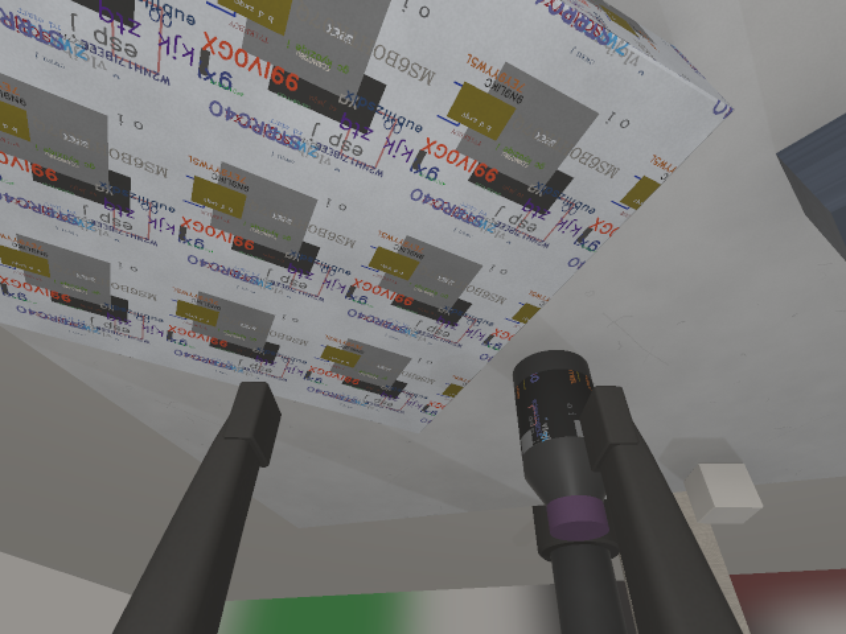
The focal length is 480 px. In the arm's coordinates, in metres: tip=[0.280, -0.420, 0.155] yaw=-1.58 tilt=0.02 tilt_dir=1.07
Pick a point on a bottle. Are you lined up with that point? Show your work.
Bottle: pixel (559, 443)
Where the gripper would land: (433, 251)
Gap right in the picture ≈ 0.069 m
Gap up in the picture ≈ -0.122 m
Picture right, in the arm's axes = (cos(yaw), sin(yaw)) = (cos(-1.58), sin(-1.58)) = (-0.009, -1.000)
Picture up, in the arm's axes = (-sin(yaw), cos(yaw)) = (1.000, -0.009)
Move = gap right × picture right + gap up × picture up = 0.069 × (-0.009, -1.000) + (-0.122) × (1.000, -0.009) = (-0.123, -0.068) m
Goal = tip + move = (0.280, -0.420) + (-0.123, -0.068) = (0.157, -0.488) m
Distance to move = √((-0.123)² + (-0.068)²) = 0.141 m
Lined up (within 0.02 m)? 0.141 ≥ 0.02, so no
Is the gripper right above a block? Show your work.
Block: pixel (722, 493)
Where the gripper would land: (433, 251)
Gap right in the picture ≈ 0.235 m
Gap up in the picture ≈ -0.268 m
Picture right, in the arm's axes = (cos(yaw), sin(yaw)) = (cos(-1.58), sin(-1.58)) = (-0.009, -1.000)
Picture up, in the arm's axes = (-sin(yaw), cos(yaw)) = (1.000, -0.009)
Move = gap right × picture right + gap up × picture up = 0.235 × (-0.009, -1.000) + (-0.268) × (1.000, -0.009) = (-0.270, -0.233) m
Goal = tip + move = (0.280, -0.420) + (-0.270, -0.233) = (0.010, -0.653) m
Distance to move = √((-0.270)² + (-0.233)²) = 0.357 m
Lined up (within 0.02 m)? 0.357 ≥ 0.02, so no
